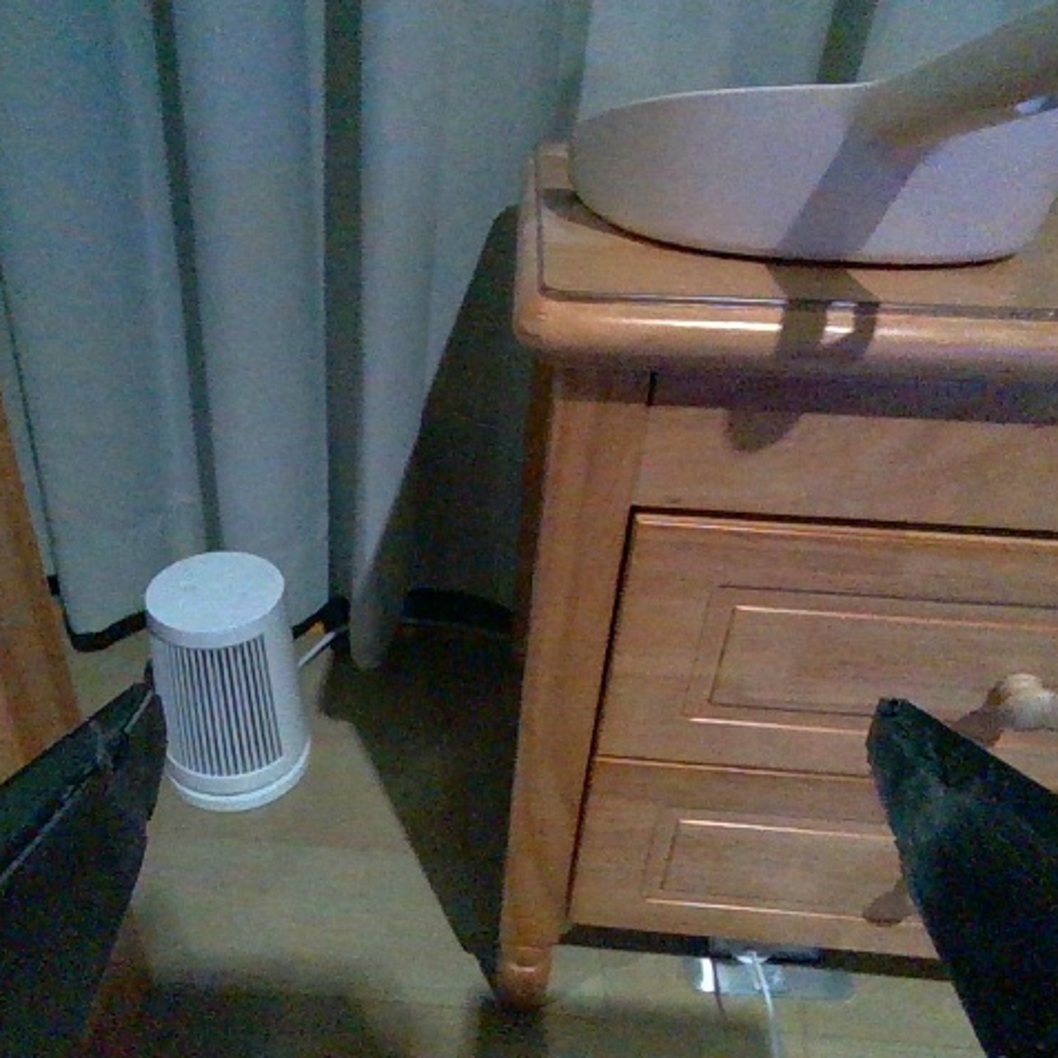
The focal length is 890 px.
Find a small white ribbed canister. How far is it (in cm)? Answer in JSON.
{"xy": [227, 684], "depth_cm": 71.3}
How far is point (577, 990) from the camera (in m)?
0.612
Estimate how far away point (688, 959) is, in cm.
62.8
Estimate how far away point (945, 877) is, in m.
0.086
